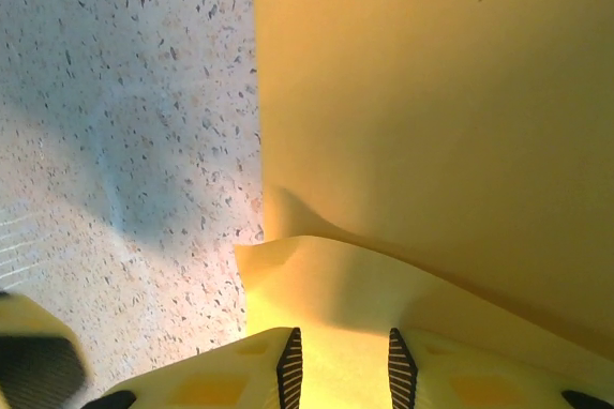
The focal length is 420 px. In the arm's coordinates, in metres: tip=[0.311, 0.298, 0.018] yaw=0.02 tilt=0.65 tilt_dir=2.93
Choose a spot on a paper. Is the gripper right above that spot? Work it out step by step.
Paper: pixel (477, 92)
Where the gripper would land: (359, 335)
Gap right in the picture ≈ 0.021 m
Gap up in the picture ≈ 0.056 m
Picture right, in the arm's axes = (cos(yaw), sin(yaw)) = (cos(0.02), sin(0.02)) = (1.000, 0.020)
Picture up, in the arm's axes = (-sin(yaw), cos(yaw)) = (-0.020, 1.000)
Move = gap right × picture right + gap up × picture up = 0.021 × (1.000, 0.020) + 0.056 × (-0.020, 1.000) = (0.020, 0.056) m
Goal = tip + move = (0.311, 0.298) + (0.020, 0.056) = (0.331, 0.354) m
Length of the move = √(0.020² + 0.056²) = 0.059 m
Lined up (within 0.02 m)? 0.059 ≥ 0.02, so no
